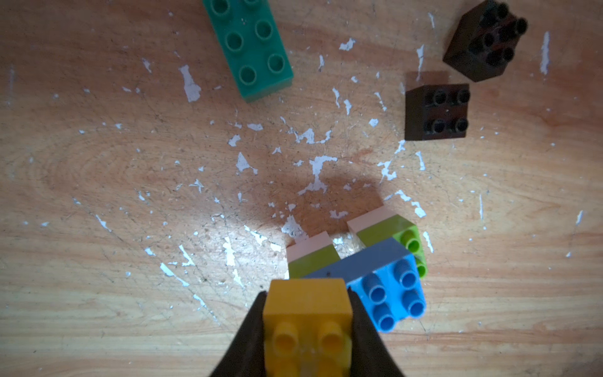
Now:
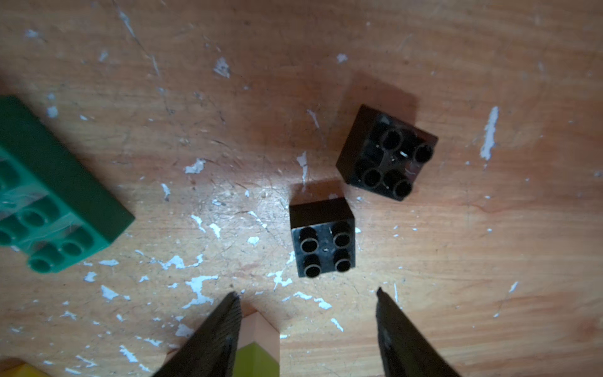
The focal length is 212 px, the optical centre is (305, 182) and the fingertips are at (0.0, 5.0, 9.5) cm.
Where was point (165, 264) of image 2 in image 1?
[299, 136]
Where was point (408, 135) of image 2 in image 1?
[510, 14]
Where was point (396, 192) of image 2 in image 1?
[504, 56]
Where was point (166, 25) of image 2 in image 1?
out of view
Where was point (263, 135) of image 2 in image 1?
[397, 27]
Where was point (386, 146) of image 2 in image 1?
[499, 15]
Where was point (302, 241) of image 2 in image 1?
[436, 92]
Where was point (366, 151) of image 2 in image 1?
[482, 23]
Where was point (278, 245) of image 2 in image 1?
[391, 131]
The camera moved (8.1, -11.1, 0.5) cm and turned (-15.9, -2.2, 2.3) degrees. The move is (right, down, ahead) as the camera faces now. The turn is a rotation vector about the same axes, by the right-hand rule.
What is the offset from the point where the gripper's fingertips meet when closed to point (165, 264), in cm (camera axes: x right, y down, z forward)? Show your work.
Same point in image 1: (299, 136)
Lens distortion: small
With the camera's turn undone = (299, 136) rotated by (15.9, 2.2, -2.3) degrees = (304, 69)
Parallax in y = 69 − 264 = -195 px
Pixels from centre = 69 − 182 = -113 px
Depth = (focal length × move down − pixels from centre × move ahead) / parallax = (212 × (-11.1) − (-113) × 0.5) / (-195) = (-2353.2 − (-56.5)) / (-195) = -2296.7 / (-195) = 11.8 cm
Right of the camera ≈ -7.8 cm
Down from the camera ≈ 4.2 cm
Offset = (right, down, depth) − fingertips = (-7.8, 4.2, 11.8) − (0.0, 5.0, 9.5) = (-7.8, -0.8, 2.3) cm
Between the fingers? no
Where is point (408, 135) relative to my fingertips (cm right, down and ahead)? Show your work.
Same point in image 1: (510, 14)
Lens distortion: small
With the camera's turn undone = (510, 14) rotated by (15.9, 2.2, -2.3) degrees = (595, -141)
Parallax in y = -141 − 135 = -276 px
Pixels from centre = -141 − 182 = -323 px
Depth = (focal length × move down − pixels from centre × move ahead) / parallax = (212 × (-11.1) − (-323) × 0.5) / (-276) = (-2353.2 − (-161.5)) / (-276) = -2191.7 / (-276) = 7.9 cm
Right of the camera = (x − centre x) × depth / focal length = (408 − 305) × 7.9 / 212 = 3.8 cm
Down from the camera = (y − centre y) × depth / focal length = (135 − 182) × 7.9 / 212 = -1.8 cm
Offset = (right, down, depth) − fingertips = (3.8, -1.8, 7.9) − (0.0, 5.0, 9.5) = (3.8, -6.8, -1.6) cm
Between the fingers? no
